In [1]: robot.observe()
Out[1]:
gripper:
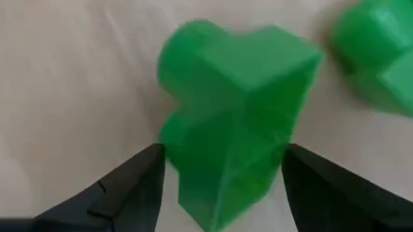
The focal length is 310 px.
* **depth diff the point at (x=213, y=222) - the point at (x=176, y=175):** -0.033 meters
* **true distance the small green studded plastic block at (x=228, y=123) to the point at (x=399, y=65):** 0.056 meters
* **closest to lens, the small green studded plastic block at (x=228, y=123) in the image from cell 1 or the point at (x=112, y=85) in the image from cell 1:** The small green studded plastic block at (x=228, y=123) in the image from cell 1
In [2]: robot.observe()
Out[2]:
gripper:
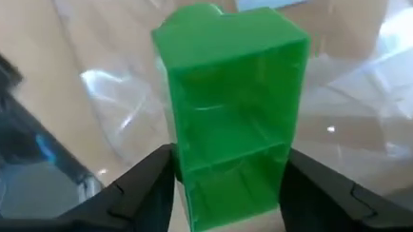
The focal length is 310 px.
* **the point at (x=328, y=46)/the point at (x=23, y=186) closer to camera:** The point at (x=328, y=46)
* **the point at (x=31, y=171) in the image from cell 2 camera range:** 0.234 meters
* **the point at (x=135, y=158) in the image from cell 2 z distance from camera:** 0.210 meters
